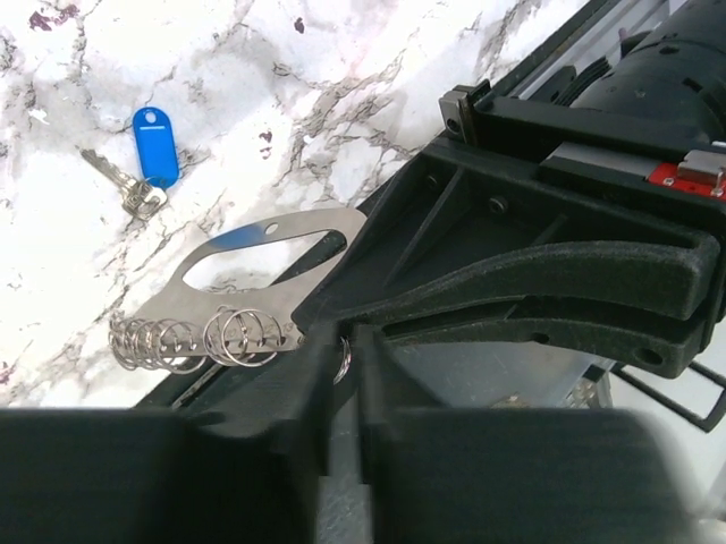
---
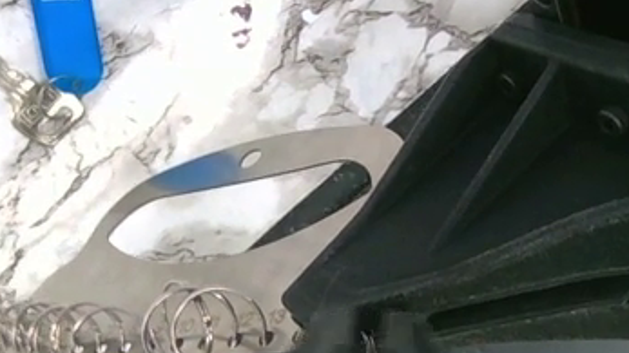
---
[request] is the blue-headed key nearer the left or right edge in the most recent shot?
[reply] left
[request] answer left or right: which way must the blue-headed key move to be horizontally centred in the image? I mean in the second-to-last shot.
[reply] right
